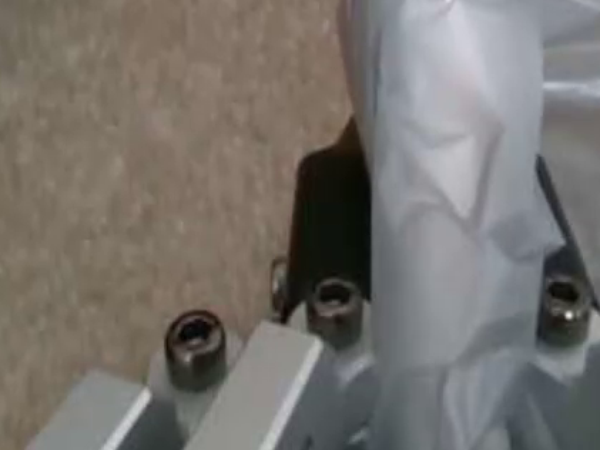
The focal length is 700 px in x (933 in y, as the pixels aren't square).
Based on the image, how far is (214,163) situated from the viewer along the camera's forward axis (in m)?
0.373

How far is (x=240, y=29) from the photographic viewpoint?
397 mm

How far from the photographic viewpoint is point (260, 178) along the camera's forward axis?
1.237 ft

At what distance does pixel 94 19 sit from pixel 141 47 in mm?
27

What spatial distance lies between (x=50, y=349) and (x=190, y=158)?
9.7 cm

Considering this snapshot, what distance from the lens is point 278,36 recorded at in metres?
0.402

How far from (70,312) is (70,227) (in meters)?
0.032

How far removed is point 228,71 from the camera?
1.275ft

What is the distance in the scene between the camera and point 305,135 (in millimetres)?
391

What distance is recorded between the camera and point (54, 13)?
1.218 feet

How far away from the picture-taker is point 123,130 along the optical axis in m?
0.365

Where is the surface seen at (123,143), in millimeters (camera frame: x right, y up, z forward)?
(-90, 33, 363)

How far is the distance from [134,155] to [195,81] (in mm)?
47

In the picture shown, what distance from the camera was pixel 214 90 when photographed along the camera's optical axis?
0.383 m

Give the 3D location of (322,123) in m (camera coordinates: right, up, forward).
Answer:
(0.014, 0.045, 0.396)

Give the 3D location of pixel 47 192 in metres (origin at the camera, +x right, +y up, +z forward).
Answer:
(-0.122, 0.013, 0.348)
